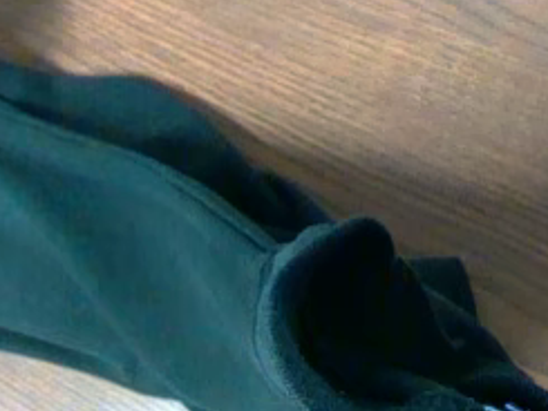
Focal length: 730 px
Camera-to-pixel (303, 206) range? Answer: Maybe 43.5 centimeters.
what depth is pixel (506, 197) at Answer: Roughly 40.8 centimeters from the viewpoint.
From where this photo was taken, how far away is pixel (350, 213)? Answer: Estimated at 43.6 centimeters.
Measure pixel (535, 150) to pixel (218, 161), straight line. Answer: approx 19.0 centimeters
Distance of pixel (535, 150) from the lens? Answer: About 41.0 centimeters from the camera.
